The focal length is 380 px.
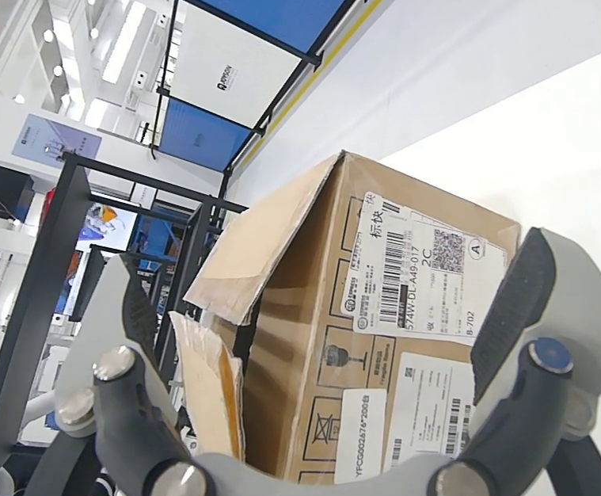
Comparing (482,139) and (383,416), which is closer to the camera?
(383,416)

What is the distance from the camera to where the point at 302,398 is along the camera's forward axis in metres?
0.209

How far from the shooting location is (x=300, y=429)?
20.8 cm

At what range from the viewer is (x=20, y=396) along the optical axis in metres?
1.033

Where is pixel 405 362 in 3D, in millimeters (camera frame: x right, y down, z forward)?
(63, 72, 232)

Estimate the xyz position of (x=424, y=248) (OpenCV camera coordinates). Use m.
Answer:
(0.079, 0.004, 0.239)

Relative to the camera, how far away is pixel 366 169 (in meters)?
0.224

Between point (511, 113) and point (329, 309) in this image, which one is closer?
point (329, 309)

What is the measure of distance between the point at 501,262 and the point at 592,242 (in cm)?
6.0

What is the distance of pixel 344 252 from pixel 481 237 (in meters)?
0.111

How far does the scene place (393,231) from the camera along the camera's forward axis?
0.756 feet

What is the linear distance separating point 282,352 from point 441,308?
0.104 m

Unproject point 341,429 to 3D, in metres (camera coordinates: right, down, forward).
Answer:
(0.023, 0.101, 0.217)

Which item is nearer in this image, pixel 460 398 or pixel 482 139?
pixel 460 398

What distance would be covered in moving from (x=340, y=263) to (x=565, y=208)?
0.173 m

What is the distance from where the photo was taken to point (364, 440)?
0.221 metres

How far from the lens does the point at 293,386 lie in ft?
0.718

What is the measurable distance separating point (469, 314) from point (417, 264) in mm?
55

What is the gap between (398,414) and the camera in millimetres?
229

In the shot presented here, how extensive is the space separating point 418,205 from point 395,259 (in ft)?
0.128

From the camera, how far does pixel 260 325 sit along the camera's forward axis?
29.1 cm
